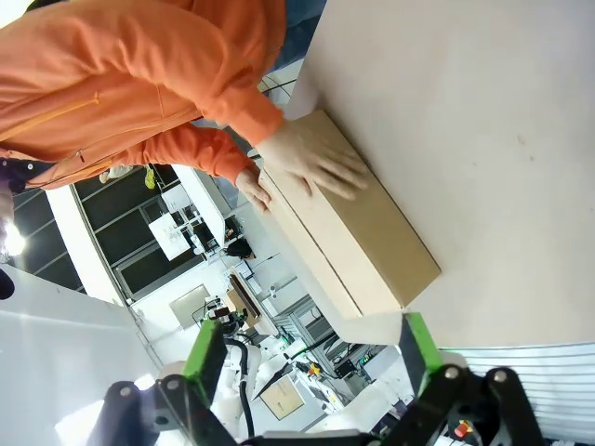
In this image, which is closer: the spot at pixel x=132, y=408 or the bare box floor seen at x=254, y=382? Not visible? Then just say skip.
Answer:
skip
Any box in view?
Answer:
Yes
